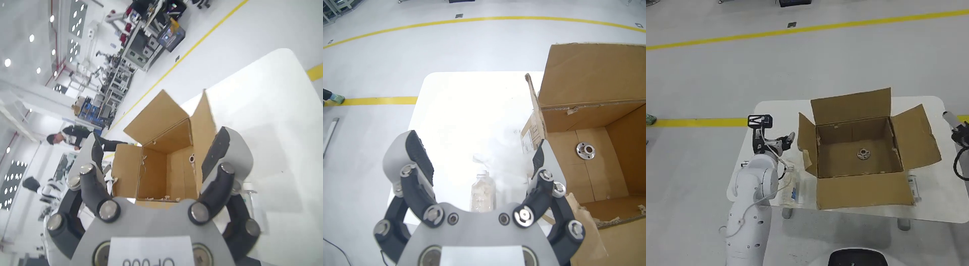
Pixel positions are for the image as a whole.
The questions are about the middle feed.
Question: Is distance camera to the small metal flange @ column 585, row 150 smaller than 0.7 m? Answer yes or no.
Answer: Yes.

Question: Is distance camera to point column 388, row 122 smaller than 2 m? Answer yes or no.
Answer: Yes.

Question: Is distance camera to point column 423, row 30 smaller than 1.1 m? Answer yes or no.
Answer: No.

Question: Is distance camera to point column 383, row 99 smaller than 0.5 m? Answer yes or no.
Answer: No.

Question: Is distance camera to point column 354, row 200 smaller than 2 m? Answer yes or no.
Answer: Yes.

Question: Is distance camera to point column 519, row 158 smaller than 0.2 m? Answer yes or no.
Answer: No.

